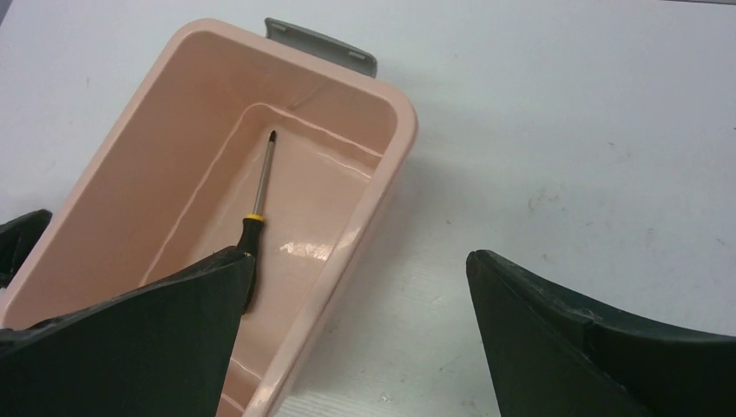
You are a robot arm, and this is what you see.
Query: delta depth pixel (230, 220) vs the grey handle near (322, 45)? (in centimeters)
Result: 11.7 cm
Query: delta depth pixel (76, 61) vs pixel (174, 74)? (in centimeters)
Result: 20.9 cm
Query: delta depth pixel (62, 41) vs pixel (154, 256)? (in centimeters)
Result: 16.0 cm
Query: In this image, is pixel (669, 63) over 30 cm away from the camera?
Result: yes
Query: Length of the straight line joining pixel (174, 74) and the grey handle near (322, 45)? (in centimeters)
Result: 12.2 cm
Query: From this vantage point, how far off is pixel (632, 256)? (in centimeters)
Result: 33.2 cm
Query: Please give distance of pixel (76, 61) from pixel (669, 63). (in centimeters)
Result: 71.1 cm
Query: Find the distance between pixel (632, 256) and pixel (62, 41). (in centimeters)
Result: 74.4 cm
